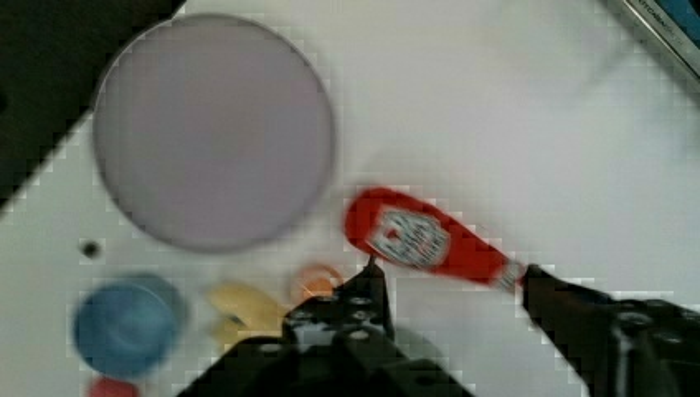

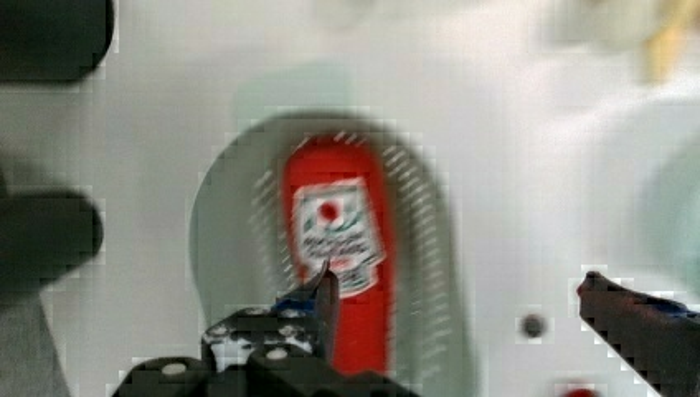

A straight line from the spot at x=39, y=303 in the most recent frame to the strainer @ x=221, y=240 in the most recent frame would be 11.8 centimetres long.
